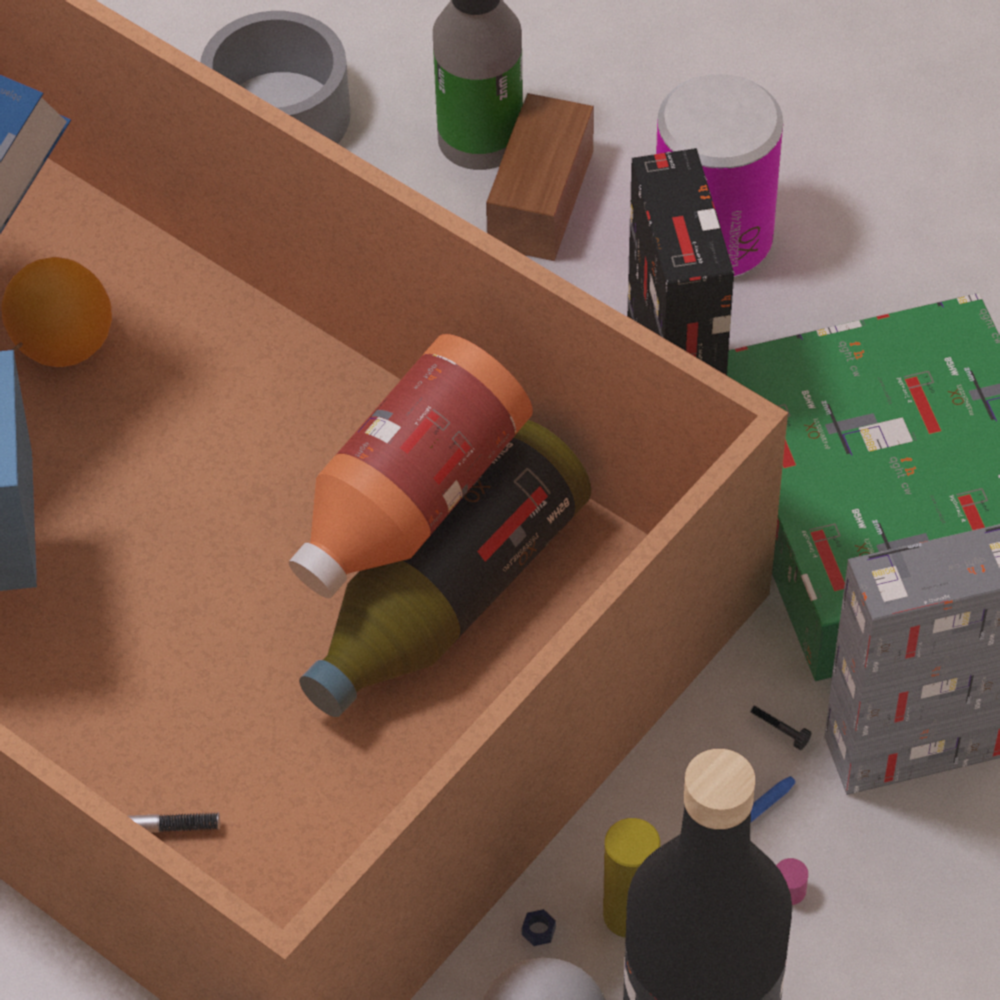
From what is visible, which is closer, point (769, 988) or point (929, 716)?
point (769, 988)

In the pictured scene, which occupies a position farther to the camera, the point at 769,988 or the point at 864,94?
the point at 864,94

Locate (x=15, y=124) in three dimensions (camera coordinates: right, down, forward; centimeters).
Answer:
(-25.9, -20.0, 161.5)

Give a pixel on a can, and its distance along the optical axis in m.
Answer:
[730, 155], 1.758 m

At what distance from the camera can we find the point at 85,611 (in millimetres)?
1709

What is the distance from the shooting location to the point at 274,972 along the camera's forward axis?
4.651 ft

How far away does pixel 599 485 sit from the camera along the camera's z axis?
1731mm

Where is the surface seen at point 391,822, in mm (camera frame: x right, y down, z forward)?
(-51, 153, 1435)

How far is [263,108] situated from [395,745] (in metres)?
0.366

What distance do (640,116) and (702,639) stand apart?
0.420 metres

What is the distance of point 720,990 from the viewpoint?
1375 mm

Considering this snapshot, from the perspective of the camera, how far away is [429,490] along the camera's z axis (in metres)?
1.612

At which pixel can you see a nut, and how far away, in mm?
(537, 918), 1590 mm

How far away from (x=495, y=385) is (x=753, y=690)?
0.736 feet

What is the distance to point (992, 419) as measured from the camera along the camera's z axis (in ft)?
5.608

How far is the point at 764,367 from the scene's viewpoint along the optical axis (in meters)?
1.734

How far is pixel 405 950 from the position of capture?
59.96 inches

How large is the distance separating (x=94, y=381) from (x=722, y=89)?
0.412 metres
